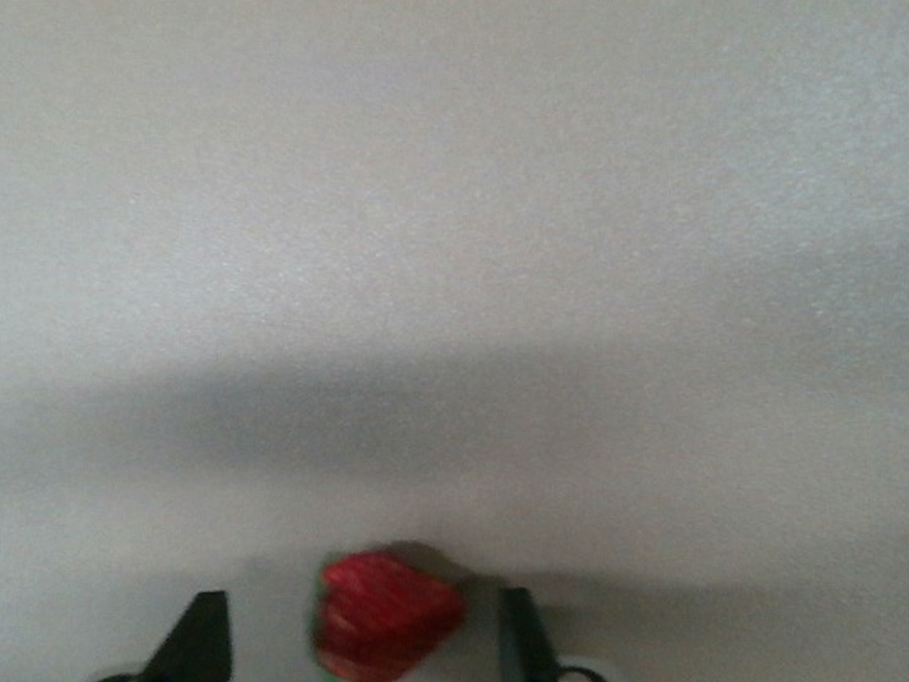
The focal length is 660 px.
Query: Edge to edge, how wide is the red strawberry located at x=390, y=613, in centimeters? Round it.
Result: 3 centimeters
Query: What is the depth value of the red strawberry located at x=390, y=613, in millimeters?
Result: 154 millimeters
